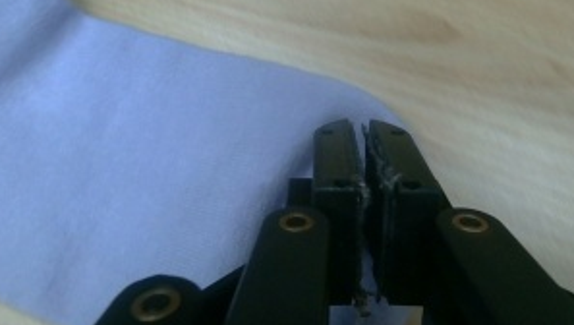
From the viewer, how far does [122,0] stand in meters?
0.135

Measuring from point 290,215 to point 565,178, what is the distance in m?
0.084

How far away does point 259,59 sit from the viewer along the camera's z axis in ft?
0.414

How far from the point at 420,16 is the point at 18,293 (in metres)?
0.136

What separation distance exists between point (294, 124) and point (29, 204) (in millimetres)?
78

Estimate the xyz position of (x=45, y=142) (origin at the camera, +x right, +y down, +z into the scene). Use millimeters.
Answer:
(-58, -5, 105)

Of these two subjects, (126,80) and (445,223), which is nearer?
(445,223)

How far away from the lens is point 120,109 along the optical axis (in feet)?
0.341

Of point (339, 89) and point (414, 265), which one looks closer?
point (414, 265)

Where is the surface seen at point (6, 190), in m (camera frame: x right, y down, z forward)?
(-0.077, 0.008, 0.122)

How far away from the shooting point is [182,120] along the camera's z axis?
10.1 cm

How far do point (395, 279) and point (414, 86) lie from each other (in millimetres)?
63

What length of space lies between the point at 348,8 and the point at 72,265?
0.107 meters

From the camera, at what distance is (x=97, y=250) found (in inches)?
4.52

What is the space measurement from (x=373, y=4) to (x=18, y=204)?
0.118 metres

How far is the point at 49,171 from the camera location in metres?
0.111

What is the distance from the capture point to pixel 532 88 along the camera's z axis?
11.7 cm

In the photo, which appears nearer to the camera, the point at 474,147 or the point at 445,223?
the point at 445,223

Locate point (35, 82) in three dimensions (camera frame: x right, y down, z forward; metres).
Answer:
(-0.065, -0.021, 0.113)

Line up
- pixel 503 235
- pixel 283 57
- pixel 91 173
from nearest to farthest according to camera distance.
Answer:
pixel 503 235
pixel 91 173
pixel 283 57

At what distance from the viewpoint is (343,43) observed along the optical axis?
12.5cm

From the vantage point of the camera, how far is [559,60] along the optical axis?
0.118 meters

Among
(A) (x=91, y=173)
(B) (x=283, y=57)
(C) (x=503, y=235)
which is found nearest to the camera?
(C) (x=503, y=235)
